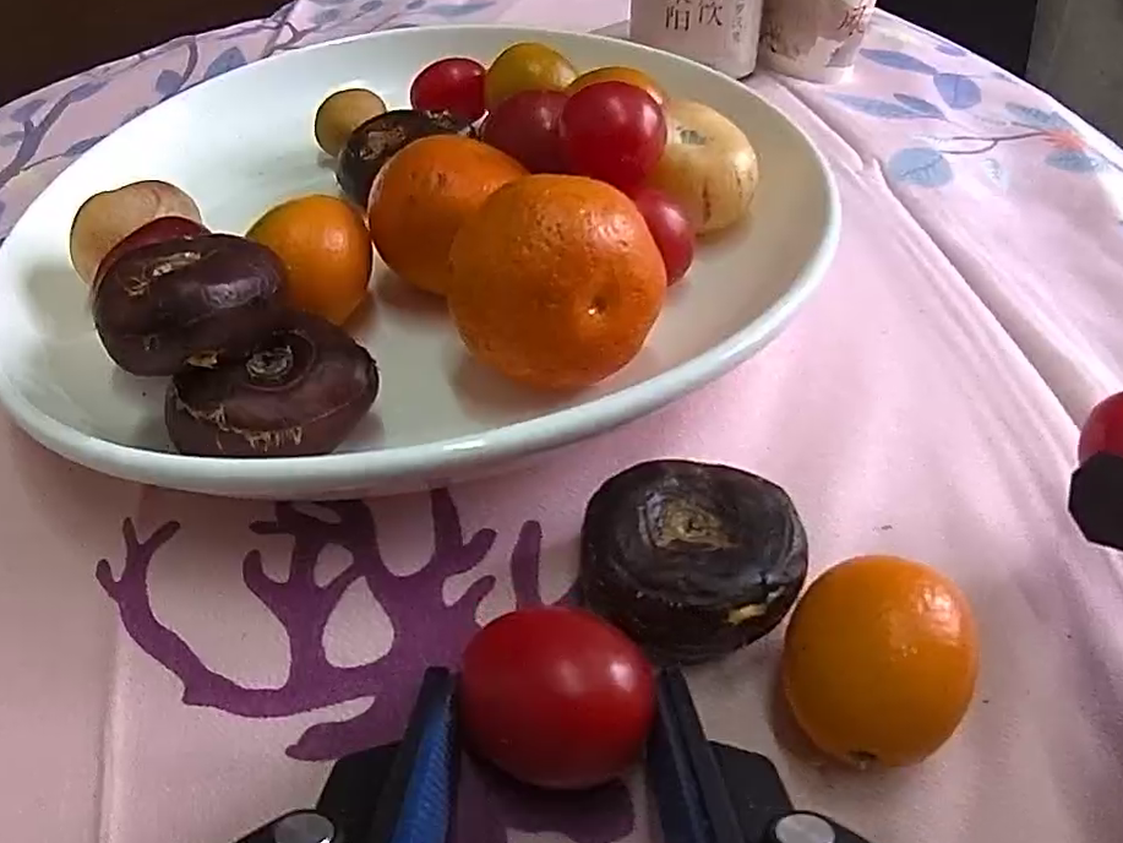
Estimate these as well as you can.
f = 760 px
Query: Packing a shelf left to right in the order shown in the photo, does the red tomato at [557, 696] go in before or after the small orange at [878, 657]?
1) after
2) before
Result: 2) before
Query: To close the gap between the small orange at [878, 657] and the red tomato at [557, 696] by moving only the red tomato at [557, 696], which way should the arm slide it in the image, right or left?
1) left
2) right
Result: 2) right
